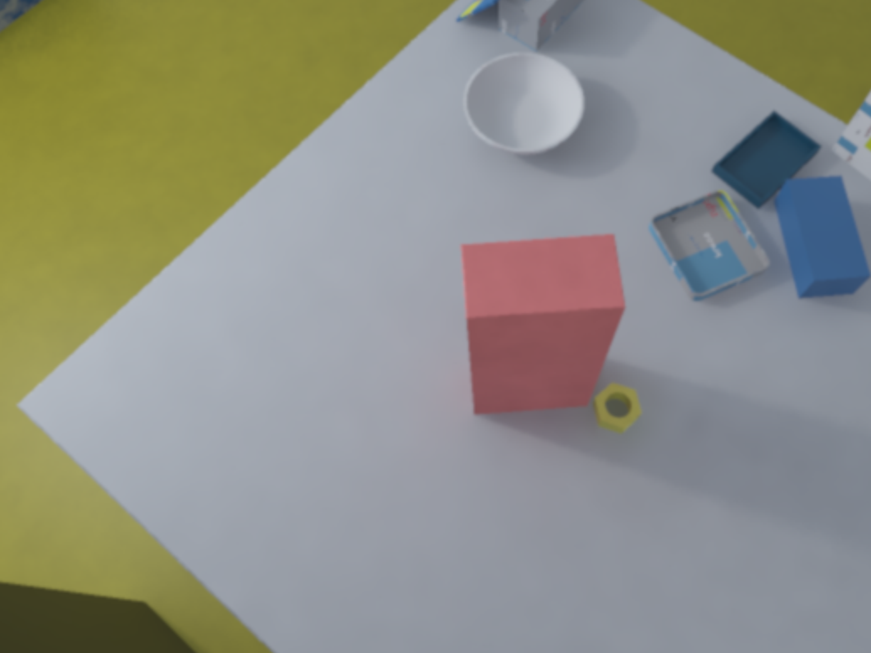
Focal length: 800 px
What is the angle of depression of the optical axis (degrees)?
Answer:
68
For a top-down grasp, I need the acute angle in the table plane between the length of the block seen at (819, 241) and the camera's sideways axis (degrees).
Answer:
87
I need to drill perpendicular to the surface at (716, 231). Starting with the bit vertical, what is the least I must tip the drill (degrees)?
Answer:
0
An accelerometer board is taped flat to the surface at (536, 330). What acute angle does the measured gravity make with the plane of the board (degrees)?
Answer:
0
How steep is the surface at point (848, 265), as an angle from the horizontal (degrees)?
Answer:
0
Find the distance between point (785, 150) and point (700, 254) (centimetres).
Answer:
16
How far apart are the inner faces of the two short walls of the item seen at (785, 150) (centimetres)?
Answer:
9
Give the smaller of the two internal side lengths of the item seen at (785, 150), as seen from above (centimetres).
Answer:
6
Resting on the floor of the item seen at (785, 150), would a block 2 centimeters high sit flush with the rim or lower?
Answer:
no
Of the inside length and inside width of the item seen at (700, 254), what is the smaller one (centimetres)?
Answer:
8
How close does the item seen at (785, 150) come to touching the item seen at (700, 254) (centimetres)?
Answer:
2
